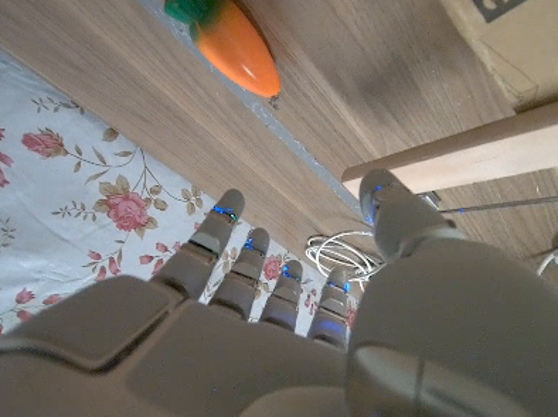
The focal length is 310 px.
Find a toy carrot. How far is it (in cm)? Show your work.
Pixel: (225, 37)
Endpoints: (205, 55), (247, 19)
Size in the image = sqrt((247 - 205)^2 + (55 - 19)^2) = 55 px
Real size: about 3.6 cm
Depth = focal length * real size / size in the image = 310 * 3.6 / 55 = 20.3 cm
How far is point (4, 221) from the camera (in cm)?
39.5
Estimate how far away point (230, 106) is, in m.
0.322
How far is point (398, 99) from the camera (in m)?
0.244
